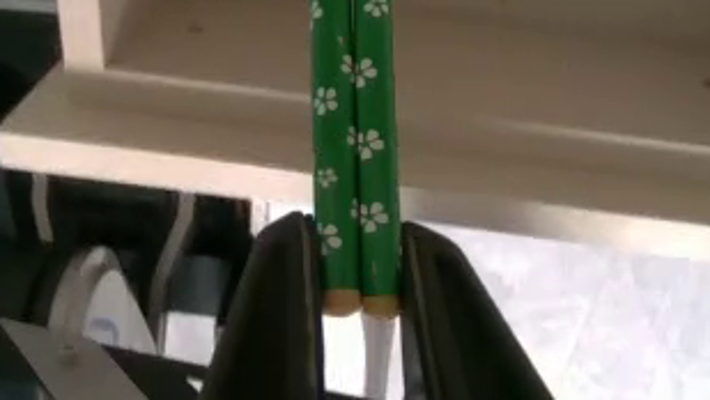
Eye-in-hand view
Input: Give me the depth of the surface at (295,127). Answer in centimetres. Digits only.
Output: 32
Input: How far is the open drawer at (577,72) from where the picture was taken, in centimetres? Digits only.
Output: 38
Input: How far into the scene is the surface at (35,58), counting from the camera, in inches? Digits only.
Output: 24
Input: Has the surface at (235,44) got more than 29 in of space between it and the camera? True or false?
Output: False
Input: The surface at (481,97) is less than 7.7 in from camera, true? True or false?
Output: False
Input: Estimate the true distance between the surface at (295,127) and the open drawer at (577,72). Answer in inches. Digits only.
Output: 6
